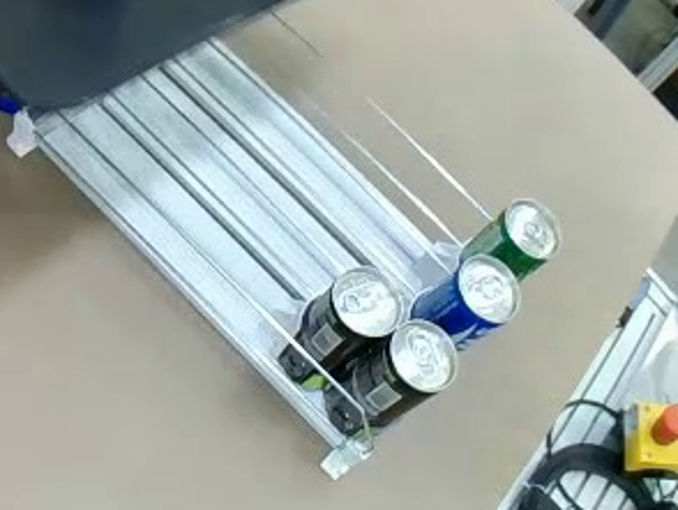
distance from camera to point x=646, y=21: 276.7 centimetres
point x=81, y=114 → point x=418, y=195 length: 31.9 centimetres
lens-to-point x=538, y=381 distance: 75.4 centimetres
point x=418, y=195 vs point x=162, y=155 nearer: point x=162, y=155
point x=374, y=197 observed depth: 76.0 centimetres
